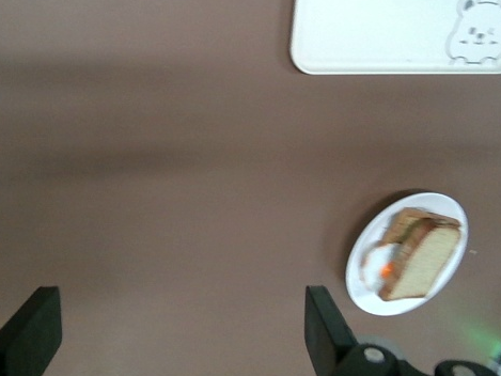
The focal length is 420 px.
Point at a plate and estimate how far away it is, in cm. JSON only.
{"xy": [432, 202], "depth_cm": 63.2}
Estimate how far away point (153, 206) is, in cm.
52.1
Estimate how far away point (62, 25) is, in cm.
42.6
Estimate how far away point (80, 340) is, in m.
0.550
